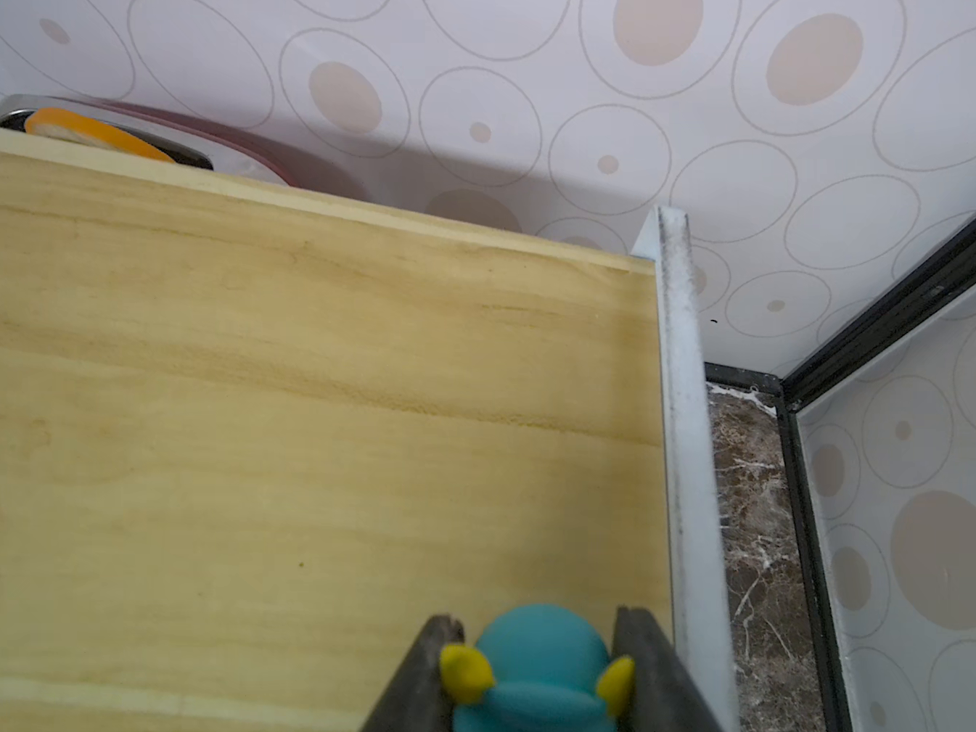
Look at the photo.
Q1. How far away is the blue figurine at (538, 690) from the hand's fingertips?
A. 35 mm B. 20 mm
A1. B. 20 mm

